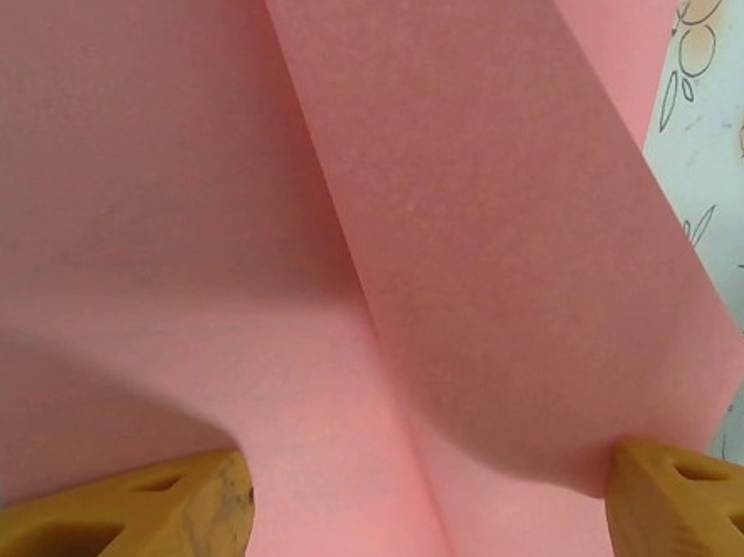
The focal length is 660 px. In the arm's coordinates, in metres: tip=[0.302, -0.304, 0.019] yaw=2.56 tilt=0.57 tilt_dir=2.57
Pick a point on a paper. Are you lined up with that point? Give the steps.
Paper: at (299, 247)
Going straight down, the gripper lands at: (378, 425)
Error right in the image ≈ -0.010 m
Error up in the image ≈ 0.034 m
Image right, in the arm's axes = (cos(yaw), sin(yaw)) = (cos(2.56), sin(2.56)) = (-0.836, 0.549)
Image up, in the arm's axes = (-sin(yaw), cos(yaw)) = (-0.549, -0.836)
Move = error right × image right + error up × image up = -0.010 × (-0.836, 0.549) + 0.034 × (-0.549, -0.836) = (-0.010, -0.034) m
Target = tip + move = (0.302, -0.304) + (-0.010, -0.034) = (0.292, -0.338) m
Distance to move = √((-0.010)² + (-0.034)²) = 0.035 m
Lined up (within 0.02 m)? 0.035 ≥ 0.02, so no
